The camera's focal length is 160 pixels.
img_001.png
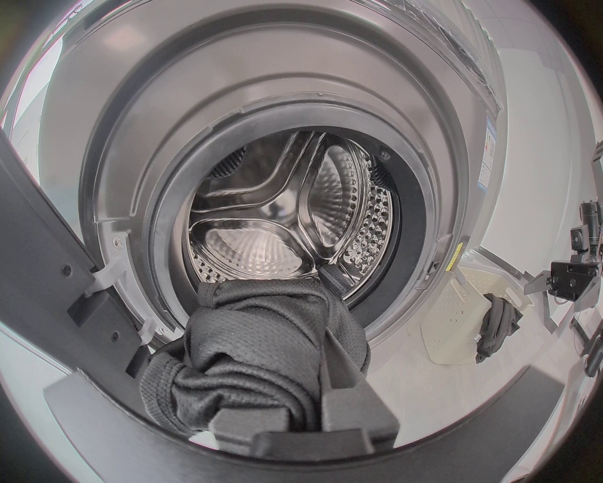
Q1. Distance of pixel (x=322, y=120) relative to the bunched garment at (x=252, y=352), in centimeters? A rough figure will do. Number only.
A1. 13

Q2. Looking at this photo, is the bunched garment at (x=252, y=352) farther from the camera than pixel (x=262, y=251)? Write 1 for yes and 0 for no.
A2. 0

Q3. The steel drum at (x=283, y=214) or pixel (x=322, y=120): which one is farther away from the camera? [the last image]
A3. steel drum at (x=283, y=214)

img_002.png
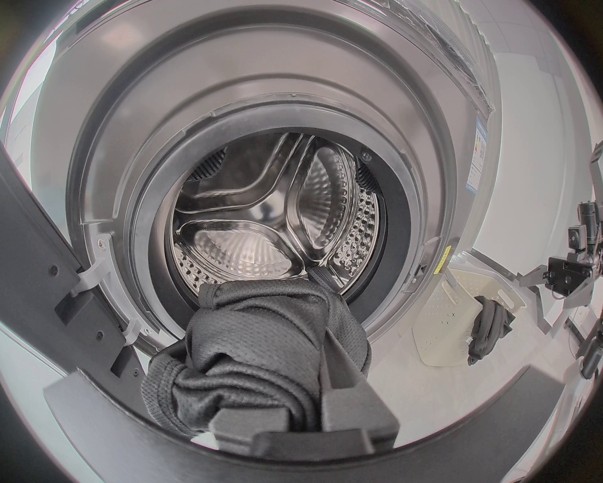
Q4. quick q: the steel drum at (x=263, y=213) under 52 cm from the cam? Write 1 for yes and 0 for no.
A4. 1

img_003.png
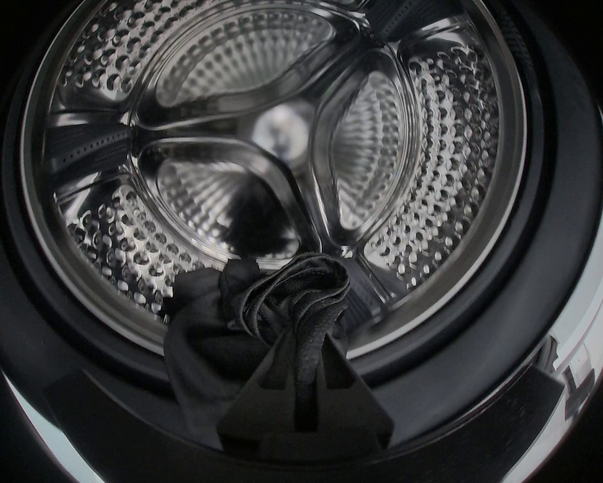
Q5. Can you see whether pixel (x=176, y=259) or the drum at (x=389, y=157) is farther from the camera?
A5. drum at (x=389, y=157)

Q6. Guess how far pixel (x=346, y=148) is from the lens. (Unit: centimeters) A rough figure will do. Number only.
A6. 24

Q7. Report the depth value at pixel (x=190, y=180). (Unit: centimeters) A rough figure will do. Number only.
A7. 22

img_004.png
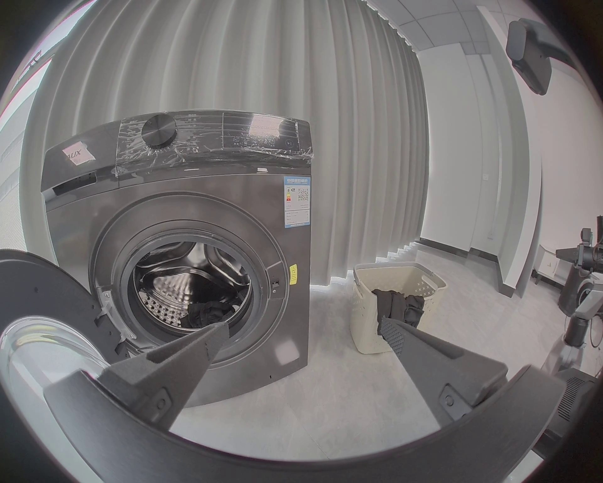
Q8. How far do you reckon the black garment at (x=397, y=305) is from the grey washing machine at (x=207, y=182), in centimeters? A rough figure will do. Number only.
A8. 59

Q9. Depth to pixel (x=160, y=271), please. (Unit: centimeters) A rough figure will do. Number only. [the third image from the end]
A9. 12

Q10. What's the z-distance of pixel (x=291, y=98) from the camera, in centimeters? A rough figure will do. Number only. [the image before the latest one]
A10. 17

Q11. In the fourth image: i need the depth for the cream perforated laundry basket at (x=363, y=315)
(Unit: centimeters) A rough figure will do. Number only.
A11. 58

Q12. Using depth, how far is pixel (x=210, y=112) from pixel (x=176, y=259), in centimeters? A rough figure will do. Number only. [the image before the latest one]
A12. 23

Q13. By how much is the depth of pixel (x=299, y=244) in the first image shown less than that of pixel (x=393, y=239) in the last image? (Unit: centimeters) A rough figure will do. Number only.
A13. 110

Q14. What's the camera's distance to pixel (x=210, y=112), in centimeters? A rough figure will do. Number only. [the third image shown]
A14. 17

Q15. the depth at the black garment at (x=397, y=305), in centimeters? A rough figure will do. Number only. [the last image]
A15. 45

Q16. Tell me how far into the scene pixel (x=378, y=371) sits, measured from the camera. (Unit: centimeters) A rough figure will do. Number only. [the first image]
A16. 44

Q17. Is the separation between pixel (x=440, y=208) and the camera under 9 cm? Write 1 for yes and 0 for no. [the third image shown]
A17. 0

